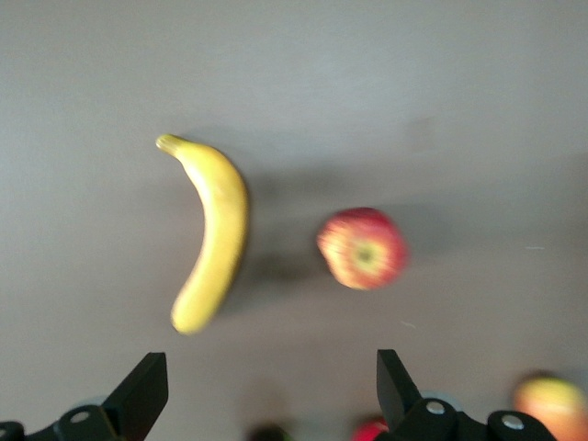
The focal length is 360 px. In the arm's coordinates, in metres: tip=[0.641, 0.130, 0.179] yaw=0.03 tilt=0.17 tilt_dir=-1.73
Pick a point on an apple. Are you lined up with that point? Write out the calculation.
Apple: at (362, 245)
Spot straight below the gripper: (292, 237)
Gap right in the picture ≈ 0.059 m
Gap up in the picture ≈ 0.010 m (measured parallel to the ground, though from here the point appears below the landing spot)
Picture right, in the arm's axes = (cos(yaw), sin(yaw)) = (cos(0.03), sin(0.03)) = (1.000, 0.030)
Picture up, in the arm's axes = (-sin(yaw), cos(yaw)) = (-0.030, 1.000)
Move = gap right · picture right + gap up · picture up = 0.059 · (1.000, 0.030) + 0.010 · (-0.030, 1.000) = (0.059, 0.012) m
Target = tip + move = (0.641, 0.130) + (0.059, 0.012) = (0.700, 0.142) m
Length of the move = √(0.059² + 0.012²) = 0.060 m
Lined up (within 0.02 m)? 0.060 ≥ 0.02, so no
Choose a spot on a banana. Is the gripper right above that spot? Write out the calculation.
Banana: at (219, 184)
Spot straight below the gripper: (292, 237)
Gap right in the picture ≈ -0.063 m
Gap up in the picture ≈ 0.058 m
Picture right, in the arm's axes = (cos(yaw), sin(yaw)) = (cos(0.03), sin(0.03)) = (1.000, 0.030)
Picture up, in the arm's axes = (-sin(yaw), cos(yaw)) = (-0.030, 1.000)
Move = gap right · picture right + gap up · picture up = -0.063 · (1.000, 0.030) + 0.058 · (-0.030, 1.000) = (-0.065, 0.056) m
Target = tip + move = (0.641, 0.130) + (-0.065, 0.056) = (0.576, 0.186) m
Length of the move = √((-0.065)² + 0.056²) = 0.086 m
Lined up (within 0.02 m)? 0.086 ≥ 0.02, so no
